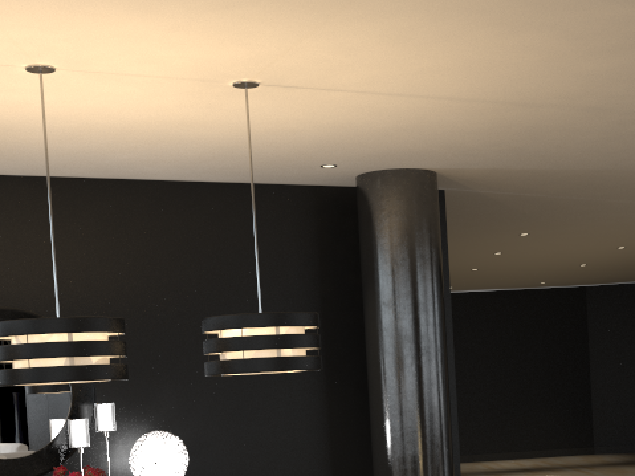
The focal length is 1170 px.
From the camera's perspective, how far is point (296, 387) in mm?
8051

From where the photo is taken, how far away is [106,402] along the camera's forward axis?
755 cm

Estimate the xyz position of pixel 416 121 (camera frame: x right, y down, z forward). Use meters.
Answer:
(0.54, -0.62, 6.47)

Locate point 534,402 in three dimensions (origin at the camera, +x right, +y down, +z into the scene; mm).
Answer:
(3472, 2595, 18451)

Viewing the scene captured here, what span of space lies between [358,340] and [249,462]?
46.0 inches

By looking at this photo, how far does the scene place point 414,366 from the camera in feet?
25.2

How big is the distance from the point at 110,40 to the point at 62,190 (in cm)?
290

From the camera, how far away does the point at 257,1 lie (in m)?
4.48

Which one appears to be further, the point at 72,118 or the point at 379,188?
the point at 379,188

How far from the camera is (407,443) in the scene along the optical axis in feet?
25.0

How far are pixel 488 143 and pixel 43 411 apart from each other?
3182 millimetres

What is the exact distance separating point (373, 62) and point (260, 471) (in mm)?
3507

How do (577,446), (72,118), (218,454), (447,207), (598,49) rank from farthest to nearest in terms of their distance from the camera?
(577,446) → (447,207) → (218,454) → (72,118) → (598,49)

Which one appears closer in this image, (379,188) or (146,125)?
(146,125)

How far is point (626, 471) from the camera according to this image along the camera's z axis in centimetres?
1488

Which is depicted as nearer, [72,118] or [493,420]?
[72,118]

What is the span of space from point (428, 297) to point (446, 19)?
3.28 meters

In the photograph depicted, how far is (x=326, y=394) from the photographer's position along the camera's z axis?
26.7 ft

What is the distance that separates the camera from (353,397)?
26.9ft

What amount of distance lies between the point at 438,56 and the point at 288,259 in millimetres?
3152

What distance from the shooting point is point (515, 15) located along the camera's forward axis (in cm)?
470

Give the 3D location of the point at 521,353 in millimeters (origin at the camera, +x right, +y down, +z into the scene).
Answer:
(3257, 1811, 18551)

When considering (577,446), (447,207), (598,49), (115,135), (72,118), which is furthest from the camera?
(577,446)
